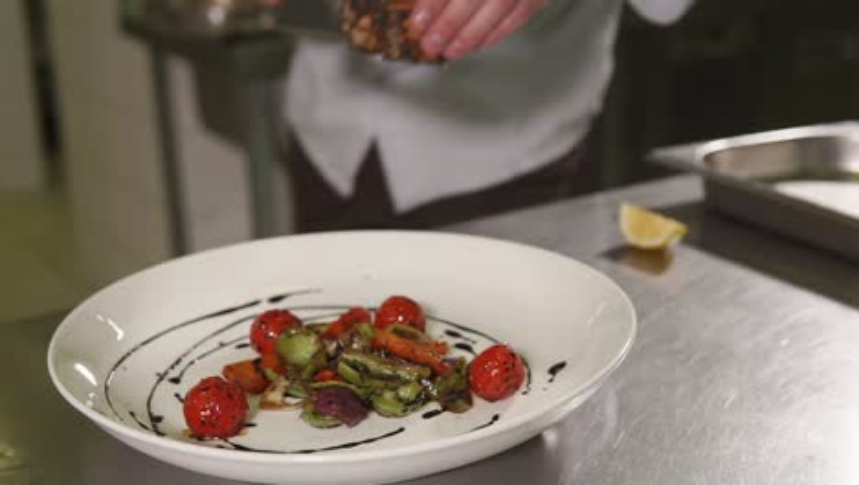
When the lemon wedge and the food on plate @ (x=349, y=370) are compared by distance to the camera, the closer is the food on plate.
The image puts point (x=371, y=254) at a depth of 123 centimeters.
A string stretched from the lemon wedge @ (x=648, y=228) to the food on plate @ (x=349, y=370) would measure 33 centimeters.
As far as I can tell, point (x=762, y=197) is 132 centimeters from the camera.
